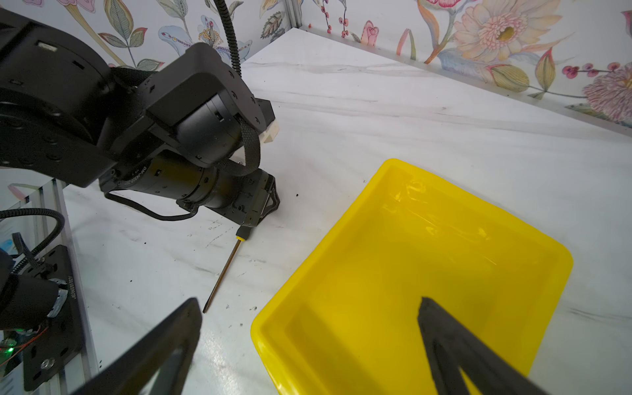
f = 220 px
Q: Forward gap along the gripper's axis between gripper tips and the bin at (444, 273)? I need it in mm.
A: 126 millimetres
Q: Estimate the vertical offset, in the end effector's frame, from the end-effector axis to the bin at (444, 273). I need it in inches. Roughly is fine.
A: down 5 inches
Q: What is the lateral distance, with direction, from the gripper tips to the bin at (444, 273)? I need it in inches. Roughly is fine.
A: right 6 inches
